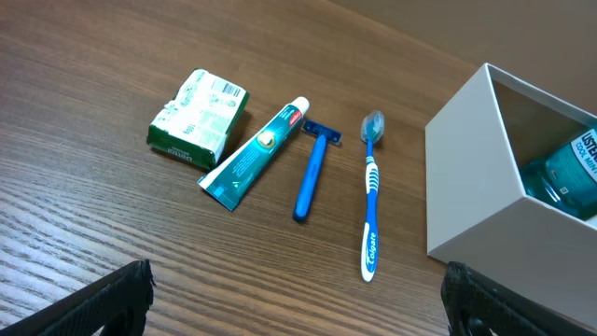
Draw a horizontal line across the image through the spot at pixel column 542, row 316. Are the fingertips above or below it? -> Above
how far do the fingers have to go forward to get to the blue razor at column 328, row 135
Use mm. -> 223 millimeters
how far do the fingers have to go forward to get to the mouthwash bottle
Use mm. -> 216 millimeters
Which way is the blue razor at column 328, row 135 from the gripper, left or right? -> Right
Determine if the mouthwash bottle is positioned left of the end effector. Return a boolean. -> False
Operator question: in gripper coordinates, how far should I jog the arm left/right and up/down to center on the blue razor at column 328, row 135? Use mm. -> 30 millimeters right and 34 millimeters down
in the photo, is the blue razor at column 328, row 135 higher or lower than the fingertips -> Higher
